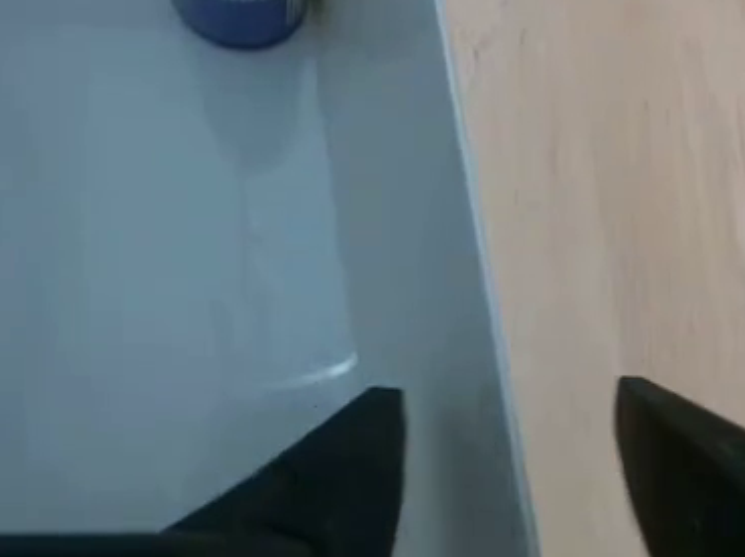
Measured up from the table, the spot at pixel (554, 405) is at 0 mm.
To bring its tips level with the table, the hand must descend 60 mm.
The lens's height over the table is 163 mm.
